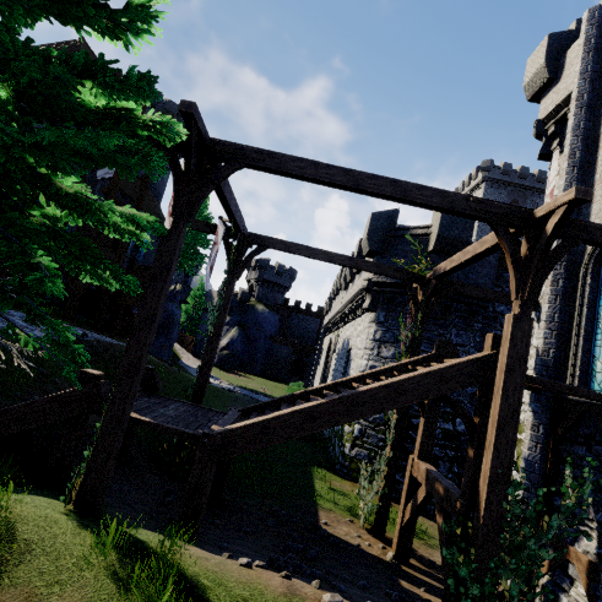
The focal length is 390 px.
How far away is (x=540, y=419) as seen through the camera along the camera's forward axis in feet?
34.7

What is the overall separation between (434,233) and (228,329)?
44.7 meters

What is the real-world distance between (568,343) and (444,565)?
21.5 ft

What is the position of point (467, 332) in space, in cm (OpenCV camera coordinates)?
(664, 122, 1605)

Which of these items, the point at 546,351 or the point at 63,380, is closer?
the point at 546,351

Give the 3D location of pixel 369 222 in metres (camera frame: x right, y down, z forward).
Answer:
(3.12, -3.66, 17.95)

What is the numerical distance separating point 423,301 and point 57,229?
33.9 ft

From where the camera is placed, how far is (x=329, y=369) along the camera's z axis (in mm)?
31865

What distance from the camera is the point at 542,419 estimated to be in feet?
34.6

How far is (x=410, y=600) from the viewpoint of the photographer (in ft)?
26.0

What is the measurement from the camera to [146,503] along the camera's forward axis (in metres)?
8.68

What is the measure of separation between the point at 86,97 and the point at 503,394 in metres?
7.04

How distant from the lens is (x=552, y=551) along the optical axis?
975 centimetres

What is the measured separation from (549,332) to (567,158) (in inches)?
207

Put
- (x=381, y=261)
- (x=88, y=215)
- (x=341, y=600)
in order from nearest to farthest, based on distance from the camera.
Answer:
1. (x=88, y=215)
2. (x=341, y=600)
3. (x=381, y=261)

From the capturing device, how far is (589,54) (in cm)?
1195

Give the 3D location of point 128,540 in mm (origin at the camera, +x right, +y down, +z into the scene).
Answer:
(-2417, 3305, 5576)

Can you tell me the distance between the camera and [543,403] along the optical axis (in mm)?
10598

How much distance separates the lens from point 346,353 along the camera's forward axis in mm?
24109

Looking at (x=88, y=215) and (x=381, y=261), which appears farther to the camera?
(x=381, y=261)

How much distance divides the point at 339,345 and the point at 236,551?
22704 millimetres

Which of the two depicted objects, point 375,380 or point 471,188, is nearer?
point 375,380

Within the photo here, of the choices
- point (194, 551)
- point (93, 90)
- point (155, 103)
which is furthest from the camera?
point (155, 103)
